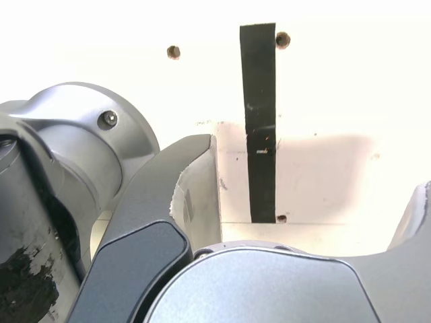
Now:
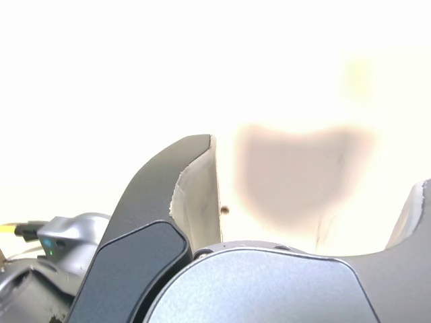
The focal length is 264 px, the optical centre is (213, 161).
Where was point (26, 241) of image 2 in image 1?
out of view
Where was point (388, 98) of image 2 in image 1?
out of view
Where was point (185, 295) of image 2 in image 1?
on the gripper
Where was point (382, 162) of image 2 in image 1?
out of view
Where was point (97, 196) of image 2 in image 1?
[66, 49]
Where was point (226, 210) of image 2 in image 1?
[283, 39]
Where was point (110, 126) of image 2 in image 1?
out of view
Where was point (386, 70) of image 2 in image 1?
out of view
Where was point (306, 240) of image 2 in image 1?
[417, 82]
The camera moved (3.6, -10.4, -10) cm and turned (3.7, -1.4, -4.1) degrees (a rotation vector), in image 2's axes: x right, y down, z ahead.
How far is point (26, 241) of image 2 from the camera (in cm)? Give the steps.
Same point in image 1: out of view, so can't triangulate
Depth by eye: about 29.0 cm
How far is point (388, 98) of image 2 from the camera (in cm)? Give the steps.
Same point in image 1: out of view, so can't triangulate
Depth by eye: about 18.3 cm
